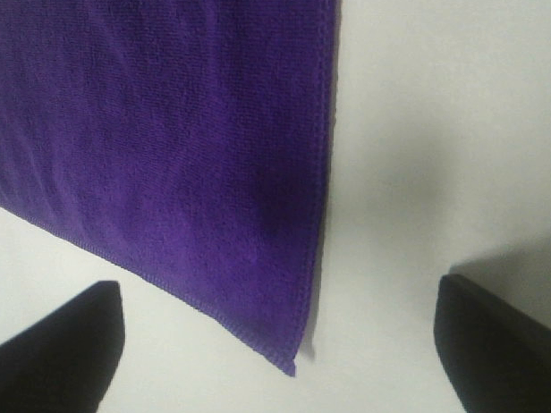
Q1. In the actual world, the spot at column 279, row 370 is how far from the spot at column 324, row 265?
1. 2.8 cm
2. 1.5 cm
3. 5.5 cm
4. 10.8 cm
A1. 3

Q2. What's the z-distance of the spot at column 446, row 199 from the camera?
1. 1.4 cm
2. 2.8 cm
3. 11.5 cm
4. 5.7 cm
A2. 3

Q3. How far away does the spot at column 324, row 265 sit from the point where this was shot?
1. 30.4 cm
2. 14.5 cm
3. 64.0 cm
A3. 2

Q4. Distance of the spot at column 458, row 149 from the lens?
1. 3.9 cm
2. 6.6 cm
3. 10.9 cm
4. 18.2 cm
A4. 3

